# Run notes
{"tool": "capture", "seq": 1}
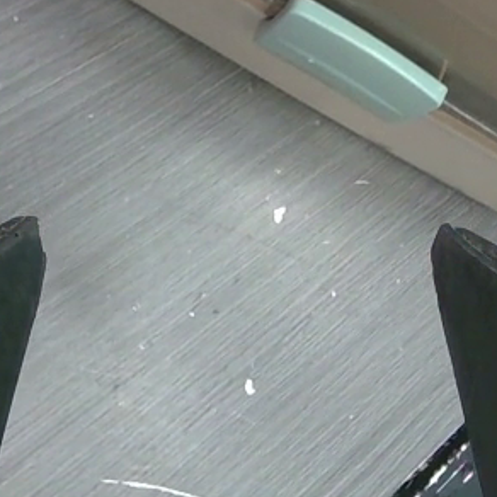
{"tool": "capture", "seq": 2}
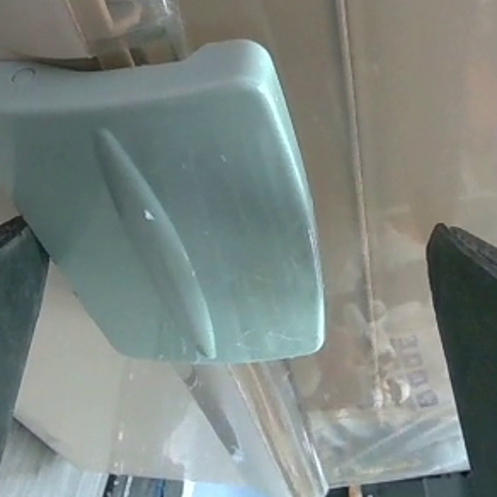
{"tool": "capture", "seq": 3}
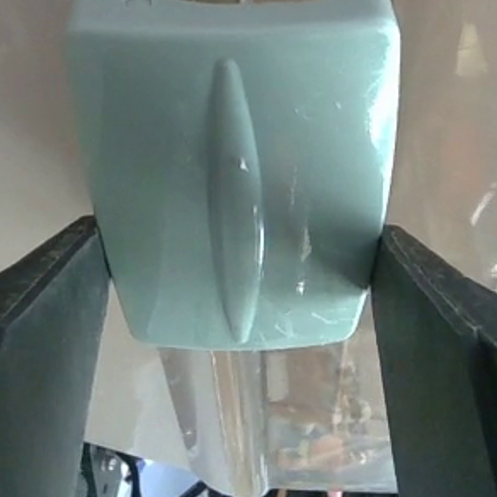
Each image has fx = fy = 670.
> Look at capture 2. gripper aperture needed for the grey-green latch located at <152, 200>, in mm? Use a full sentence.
Side to side, the width of the grey-green latch located at <152, 200> is about 55 millimeters.
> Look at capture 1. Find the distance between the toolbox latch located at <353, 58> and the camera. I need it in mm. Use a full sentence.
Measured from the camera, the toolbox latch located at <353, 58> is 312 millimeters away.
